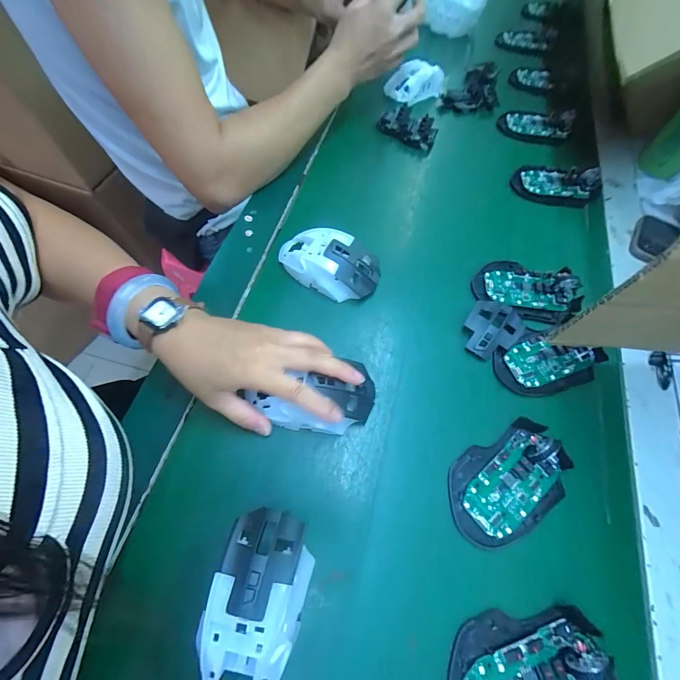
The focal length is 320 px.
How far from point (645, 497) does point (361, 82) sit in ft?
1.927

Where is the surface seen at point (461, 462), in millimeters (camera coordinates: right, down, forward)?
(108, 109, 288)

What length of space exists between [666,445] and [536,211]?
0.301 m

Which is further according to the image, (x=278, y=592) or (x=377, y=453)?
(x=377, y=453)

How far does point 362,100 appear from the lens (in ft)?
1.640

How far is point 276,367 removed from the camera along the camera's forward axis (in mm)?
260

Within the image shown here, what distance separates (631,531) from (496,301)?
23.3cm

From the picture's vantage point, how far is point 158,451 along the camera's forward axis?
286mm

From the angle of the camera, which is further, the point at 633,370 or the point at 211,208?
the point at 211,208

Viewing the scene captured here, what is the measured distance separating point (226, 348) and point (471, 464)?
0.232 meters

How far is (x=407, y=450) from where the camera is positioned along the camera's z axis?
0.960ft

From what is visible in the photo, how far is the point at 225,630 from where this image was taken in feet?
0.684

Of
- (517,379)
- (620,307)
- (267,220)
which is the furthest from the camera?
(267,220)

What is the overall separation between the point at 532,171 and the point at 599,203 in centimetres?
9.7

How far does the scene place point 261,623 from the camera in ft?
0.686

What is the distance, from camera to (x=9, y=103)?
66.6cm

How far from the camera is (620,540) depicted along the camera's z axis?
0.889 ft

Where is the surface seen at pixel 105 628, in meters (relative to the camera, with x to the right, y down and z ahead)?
(-0.168, 0.207, 0.232)

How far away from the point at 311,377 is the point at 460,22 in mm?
738

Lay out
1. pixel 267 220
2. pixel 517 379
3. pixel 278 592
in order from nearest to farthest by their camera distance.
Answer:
pixel 278 592
pixel 517 379
pixel 267 220

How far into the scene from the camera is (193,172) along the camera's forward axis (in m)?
0.367

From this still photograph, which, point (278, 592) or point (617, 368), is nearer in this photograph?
point (278, 592)

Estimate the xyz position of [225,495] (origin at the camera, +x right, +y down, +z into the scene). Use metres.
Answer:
(-0.102, 0.140, 0.290)
